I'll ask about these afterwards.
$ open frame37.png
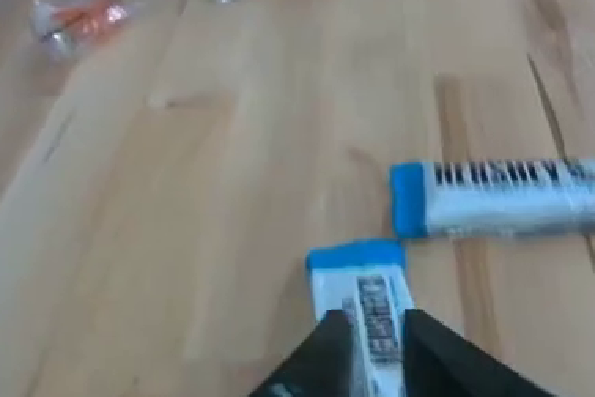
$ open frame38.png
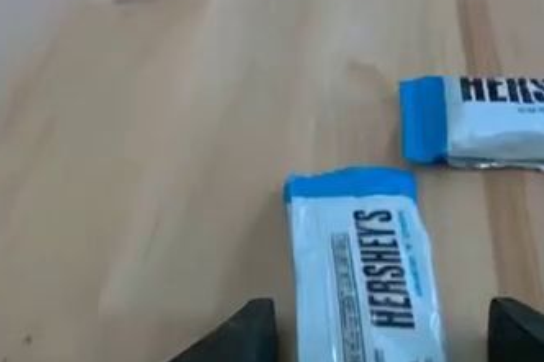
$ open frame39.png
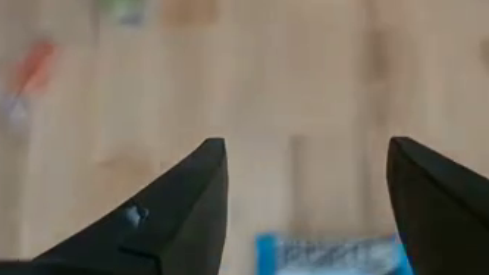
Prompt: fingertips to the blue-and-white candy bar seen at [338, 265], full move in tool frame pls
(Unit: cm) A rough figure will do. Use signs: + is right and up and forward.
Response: [2, -13, 12]

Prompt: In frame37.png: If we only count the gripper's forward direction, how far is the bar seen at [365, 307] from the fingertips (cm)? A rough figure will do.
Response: 4

